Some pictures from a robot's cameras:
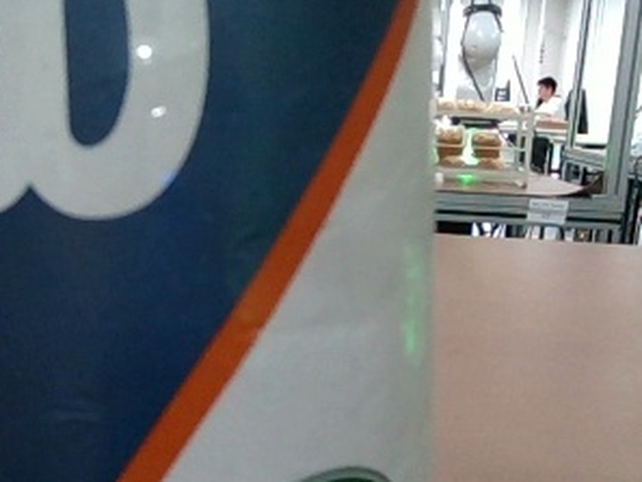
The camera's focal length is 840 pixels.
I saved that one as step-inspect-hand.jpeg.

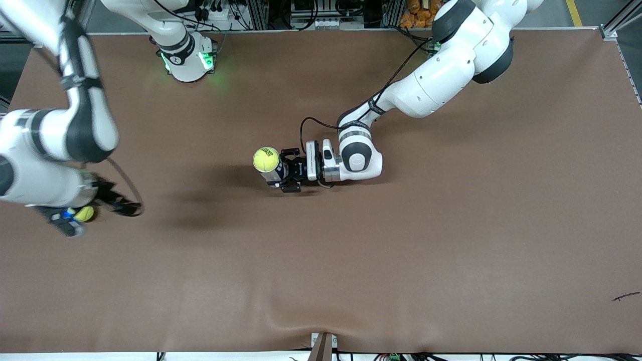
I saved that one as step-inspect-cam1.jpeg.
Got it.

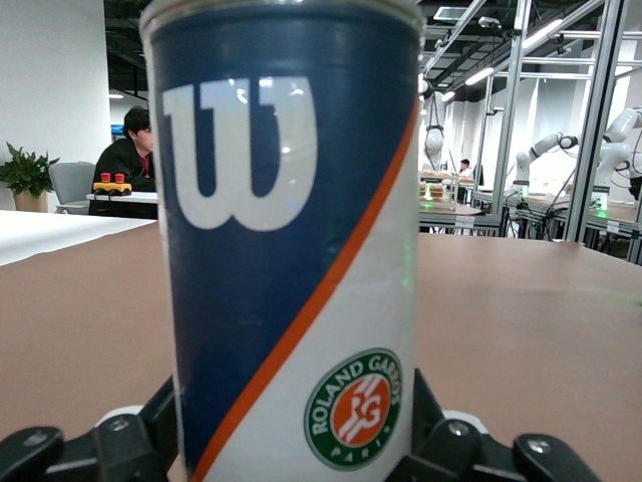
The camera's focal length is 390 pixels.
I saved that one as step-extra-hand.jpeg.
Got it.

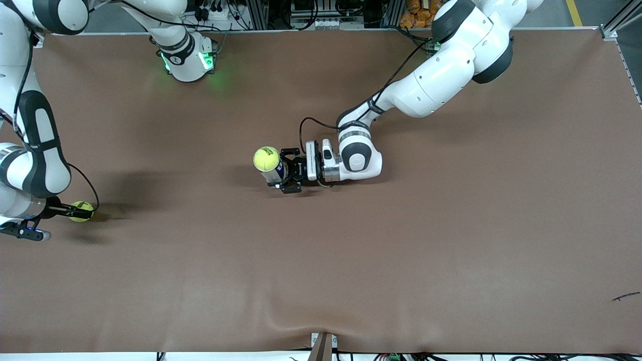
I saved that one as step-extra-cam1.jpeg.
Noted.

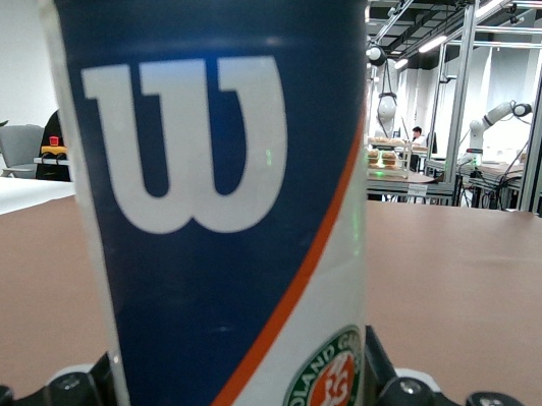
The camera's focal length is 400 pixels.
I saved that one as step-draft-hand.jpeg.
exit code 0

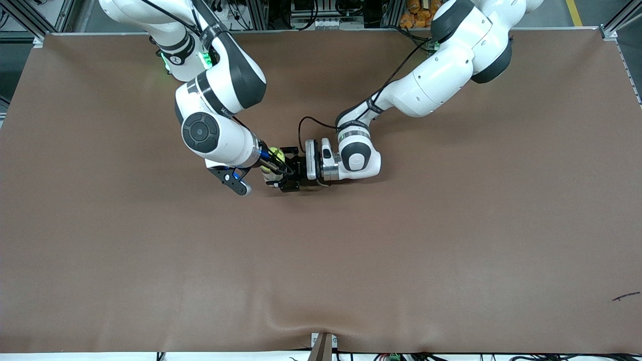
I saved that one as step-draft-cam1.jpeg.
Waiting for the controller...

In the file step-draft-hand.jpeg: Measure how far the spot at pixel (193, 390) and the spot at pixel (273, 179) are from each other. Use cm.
4.8

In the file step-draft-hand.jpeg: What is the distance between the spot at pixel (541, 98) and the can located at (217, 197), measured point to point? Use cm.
126.2

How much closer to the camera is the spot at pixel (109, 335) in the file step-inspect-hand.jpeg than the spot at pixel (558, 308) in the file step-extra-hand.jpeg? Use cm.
45.8

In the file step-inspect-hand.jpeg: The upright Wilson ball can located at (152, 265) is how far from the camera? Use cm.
7.7

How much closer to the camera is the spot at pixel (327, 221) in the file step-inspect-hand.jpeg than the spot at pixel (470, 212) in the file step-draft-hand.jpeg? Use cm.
95.6

